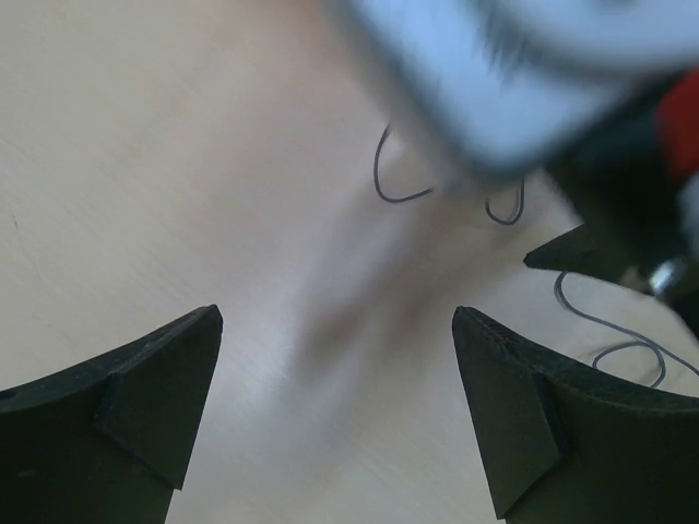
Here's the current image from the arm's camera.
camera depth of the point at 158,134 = 25.3 centimeters.
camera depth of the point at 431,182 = 24.1 centimeters.
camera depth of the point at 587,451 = 6.7 centimeters.
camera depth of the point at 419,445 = 23.4 centimeters.
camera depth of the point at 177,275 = 24.8 centimeters.
